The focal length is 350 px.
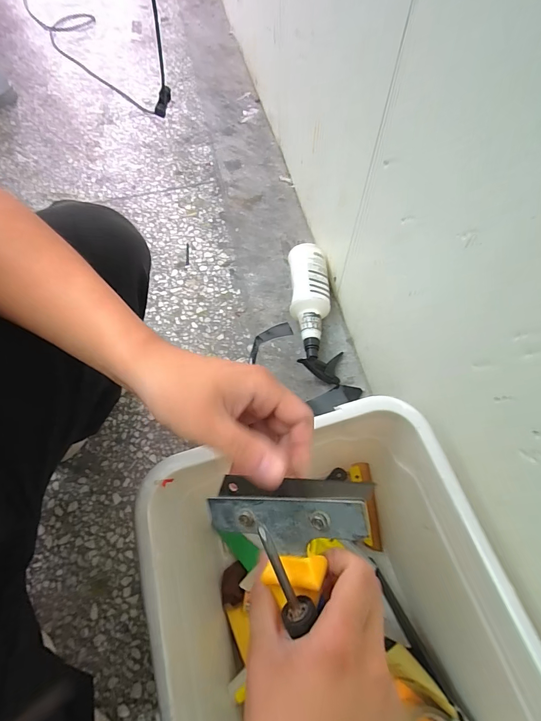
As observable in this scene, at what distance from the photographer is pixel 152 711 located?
0.49 metres

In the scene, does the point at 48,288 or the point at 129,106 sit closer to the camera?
the point at 48,288

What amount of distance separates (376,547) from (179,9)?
87.46 inches

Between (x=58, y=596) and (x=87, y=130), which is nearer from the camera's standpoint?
(x=58, y=596)

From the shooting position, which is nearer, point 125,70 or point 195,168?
point 195,168

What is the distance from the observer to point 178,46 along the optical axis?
141.9 cm

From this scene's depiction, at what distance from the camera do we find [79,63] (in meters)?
1.39

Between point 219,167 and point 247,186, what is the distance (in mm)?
115

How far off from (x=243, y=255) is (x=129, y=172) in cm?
49.4

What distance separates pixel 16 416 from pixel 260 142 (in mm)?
1051

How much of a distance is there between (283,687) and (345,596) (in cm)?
5.2

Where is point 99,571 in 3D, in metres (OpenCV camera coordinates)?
(-0.275, 0.340, 0.565)

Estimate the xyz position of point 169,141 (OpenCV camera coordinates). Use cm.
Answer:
(-31.9, -69.3, 110.9)

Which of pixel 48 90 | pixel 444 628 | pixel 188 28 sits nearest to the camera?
pixel 444 628

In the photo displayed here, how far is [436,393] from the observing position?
0.50 m

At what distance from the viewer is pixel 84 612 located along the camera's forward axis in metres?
0.54

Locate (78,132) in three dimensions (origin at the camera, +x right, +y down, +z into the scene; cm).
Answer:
(-62.8, -74.6, 115.0)

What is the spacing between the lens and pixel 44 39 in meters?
1.53

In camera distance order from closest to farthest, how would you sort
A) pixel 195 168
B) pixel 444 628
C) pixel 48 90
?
pixel 444 628
pixel 195 168
pixel 48 90

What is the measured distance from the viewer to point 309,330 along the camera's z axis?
0.70 m

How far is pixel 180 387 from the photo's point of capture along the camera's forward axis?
0.693 ft

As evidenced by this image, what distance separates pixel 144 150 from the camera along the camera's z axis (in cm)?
109.6

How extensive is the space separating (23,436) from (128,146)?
105.4cm
